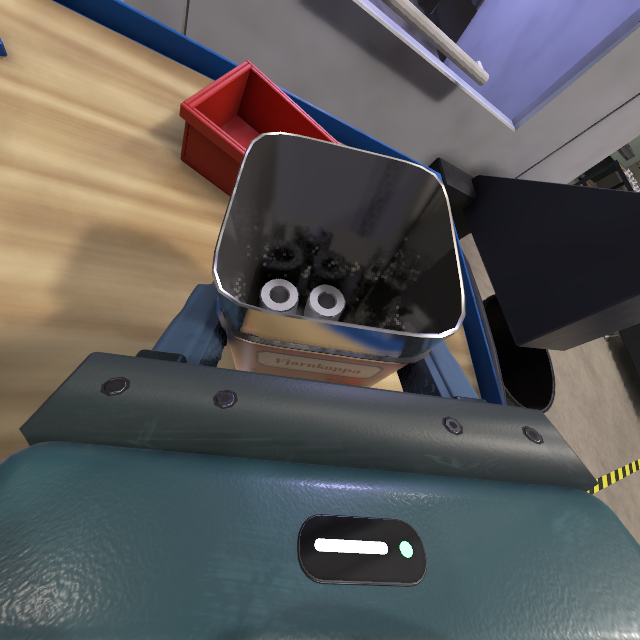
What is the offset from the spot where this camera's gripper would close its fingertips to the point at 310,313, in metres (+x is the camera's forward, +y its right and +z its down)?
(0.027, -0.004, 0.011)

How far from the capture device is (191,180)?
0.285 meters

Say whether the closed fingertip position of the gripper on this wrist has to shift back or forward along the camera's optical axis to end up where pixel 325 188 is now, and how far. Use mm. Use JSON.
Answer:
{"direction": "back", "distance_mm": 30}

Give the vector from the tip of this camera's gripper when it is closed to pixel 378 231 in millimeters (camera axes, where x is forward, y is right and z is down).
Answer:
(-11, 30, -28)

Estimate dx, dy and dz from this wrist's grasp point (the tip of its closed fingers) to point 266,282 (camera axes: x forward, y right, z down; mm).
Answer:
(24, -31, -8)

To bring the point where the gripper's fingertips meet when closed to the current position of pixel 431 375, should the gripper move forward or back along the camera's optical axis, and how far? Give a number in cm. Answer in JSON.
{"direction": "back", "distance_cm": 5.3}

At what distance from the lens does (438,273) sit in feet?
0.333

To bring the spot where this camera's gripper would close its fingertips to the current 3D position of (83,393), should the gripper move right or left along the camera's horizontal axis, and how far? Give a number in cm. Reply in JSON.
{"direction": "left", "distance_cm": 4.2}

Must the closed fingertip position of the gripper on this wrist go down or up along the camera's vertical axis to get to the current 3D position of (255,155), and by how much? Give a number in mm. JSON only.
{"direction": "up", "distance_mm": 43}

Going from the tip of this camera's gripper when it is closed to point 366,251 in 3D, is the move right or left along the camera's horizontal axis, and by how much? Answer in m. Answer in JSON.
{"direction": "right", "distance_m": 0.027}

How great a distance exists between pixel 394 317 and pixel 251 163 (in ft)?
0.286

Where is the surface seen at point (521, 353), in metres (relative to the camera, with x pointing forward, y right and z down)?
(1.073, 0.756, 0.126)

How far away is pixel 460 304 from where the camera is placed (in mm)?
85

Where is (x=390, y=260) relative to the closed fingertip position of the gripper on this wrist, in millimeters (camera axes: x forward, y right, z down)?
(-4, 38, -15)

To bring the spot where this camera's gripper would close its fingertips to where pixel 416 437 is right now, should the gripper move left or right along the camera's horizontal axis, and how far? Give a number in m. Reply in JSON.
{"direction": "right", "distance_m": 0.022}

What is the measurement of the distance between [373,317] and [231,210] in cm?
10.4

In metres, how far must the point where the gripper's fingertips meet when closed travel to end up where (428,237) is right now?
0.061

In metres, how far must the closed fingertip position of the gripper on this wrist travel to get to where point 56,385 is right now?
0.183

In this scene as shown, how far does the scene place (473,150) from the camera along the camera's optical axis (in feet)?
2.711

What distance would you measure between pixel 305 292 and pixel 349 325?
0.420 ft
